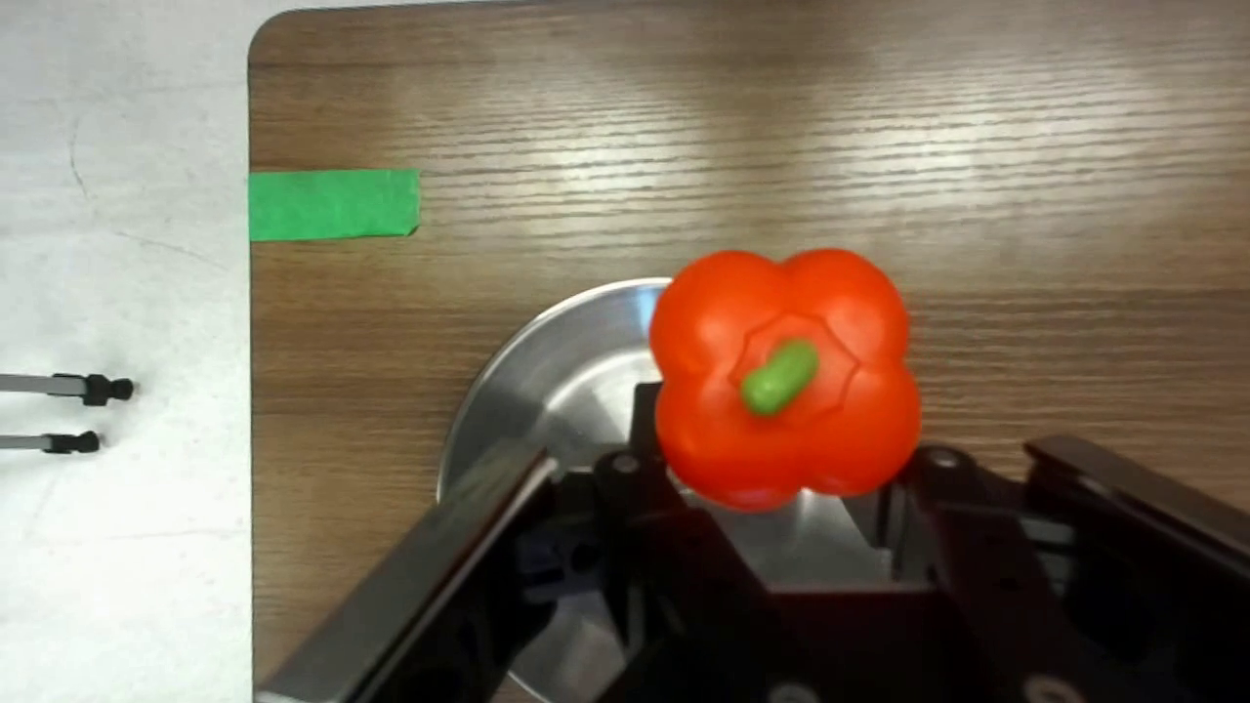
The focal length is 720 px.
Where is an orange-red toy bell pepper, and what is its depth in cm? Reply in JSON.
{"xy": [786, 431], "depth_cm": 11.4}
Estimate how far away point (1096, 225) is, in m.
0.235
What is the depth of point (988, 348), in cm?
23.6
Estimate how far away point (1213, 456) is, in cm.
23.2
